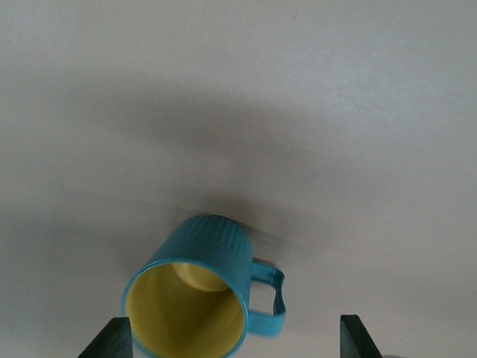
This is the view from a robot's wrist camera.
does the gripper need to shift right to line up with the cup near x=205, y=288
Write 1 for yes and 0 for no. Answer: 0
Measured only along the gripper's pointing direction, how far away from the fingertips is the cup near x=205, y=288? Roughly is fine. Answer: I'd say 0.16 m.
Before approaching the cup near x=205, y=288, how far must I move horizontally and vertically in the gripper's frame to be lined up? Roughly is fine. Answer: Move the gripper 0.04 m left and 0.05 m down.
